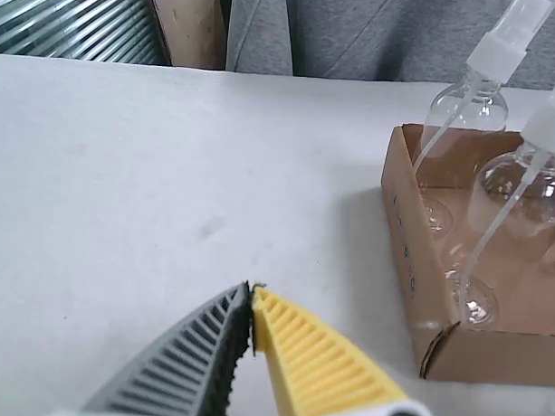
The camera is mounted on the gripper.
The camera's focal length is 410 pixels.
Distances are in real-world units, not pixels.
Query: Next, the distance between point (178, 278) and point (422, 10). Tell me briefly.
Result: They're about 42.1 centimetres apart.
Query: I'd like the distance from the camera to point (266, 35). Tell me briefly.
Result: 54.3 centimetres, roughly.
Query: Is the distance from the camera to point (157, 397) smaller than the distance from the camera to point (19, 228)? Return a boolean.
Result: True
